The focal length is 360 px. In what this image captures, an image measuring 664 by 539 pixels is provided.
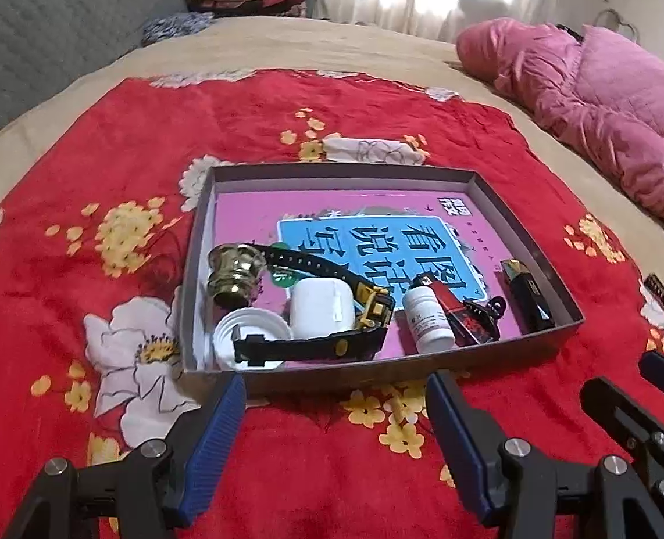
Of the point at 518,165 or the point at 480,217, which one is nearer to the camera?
the point at 480,217

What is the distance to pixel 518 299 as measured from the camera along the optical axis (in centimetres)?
28.0

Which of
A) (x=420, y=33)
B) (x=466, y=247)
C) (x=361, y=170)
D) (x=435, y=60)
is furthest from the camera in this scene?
(x=420, y=33)

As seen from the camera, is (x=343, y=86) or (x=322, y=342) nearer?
(x=322, y=342)

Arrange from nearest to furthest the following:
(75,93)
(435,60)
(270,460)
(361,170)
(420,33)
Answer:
1. (270,460)
2. (361,170)
3. (75,93)
4. (435,60)
5. (420,33)

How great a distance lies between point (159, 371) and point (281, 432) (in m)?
0.084

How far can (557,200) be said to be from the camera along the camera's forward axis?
1.512 feet

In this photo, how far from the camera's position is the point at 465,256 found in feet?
1.062

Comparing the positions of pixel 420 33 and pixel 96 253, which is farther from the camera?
pixel 420 33

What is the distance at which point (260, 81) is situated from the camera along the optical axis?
57.7 cm

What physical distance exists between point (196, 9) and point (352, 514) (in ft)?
6.702

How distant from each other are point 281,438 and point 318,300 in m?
0.094

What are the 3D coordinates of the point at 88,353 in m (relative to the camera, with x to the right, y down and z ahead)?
(-0.162, 0.054, 0.193)

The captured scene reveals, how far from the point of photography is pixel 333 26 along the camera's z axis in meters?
1.335

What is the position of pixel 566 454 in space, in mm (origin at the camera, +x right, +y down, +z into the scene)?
(171, 133, 192)

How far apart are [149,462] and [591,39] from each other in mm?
1290

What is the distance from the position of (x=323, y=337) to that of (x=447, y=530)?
140 millimetres

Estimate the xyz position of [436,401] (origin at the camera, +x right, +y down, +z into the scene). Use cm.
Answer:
(3.3, 4.1, 10.4)

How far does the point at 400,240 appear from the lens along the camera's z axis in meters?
0.326

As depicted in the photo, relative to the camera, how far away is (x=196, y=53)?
2.576 ft

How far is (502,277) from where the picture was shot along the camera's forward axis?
308 millimetres

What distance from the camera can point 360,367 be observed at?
0.201 metres

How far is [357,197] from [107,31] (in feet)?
3.537
